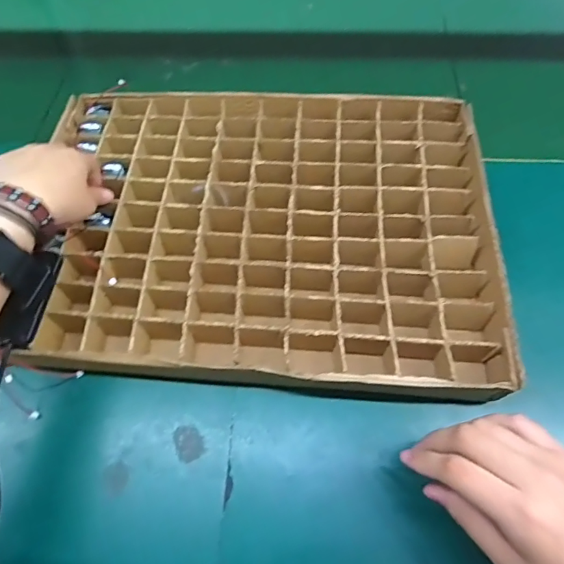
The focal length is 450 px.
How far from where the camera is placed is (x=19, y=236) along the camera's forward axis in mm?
286

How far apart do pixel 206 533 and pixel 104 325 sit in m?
0.182

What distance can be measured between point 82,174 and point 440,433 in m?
0.321

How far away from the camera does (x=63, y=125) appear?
0.450 meters

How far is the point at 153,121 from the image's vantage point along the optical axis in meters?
0.463

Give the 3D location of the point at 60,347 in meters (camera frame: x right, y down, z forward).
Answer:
(-0.192, 0.056, 0.392)

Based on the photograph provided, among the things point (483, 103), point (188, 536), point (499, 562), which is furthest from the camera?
point (483, 103)

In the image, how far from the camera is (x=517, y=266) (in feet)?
1.661

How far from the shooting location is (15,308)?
12.01 inches

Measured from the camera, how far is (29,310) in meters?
0.316

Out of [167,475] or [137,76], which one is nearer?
[167,475]

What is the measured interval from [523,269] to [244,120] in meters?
0.337

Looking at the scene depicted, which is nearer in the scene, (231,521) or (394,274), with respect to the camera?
(231,521)

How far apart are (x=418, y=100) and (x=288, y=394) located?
309mm

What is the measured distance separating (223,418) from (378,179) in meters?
0.247

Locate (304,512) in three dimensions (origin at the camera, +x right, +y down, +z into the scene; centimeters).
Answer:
(1.6, 17.0, 35.5)

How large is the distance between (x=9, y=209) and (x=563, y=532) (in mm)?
365

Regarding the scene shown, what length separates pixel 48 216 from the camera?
0.305 m

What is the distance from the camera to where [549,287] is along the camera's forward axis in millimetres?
483

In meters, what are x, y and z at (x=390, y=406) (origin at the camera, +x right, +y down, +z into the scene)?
(0.086, 0.098, 0.377)

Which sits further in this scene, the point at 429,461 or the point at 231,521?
the point at 231,521

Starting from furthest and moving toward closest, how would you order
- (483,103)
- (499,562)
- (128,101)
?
1. (483,103)
2. (128,101)
3. (499,562)

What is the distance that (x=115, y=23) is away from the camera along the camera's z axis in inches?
30.75
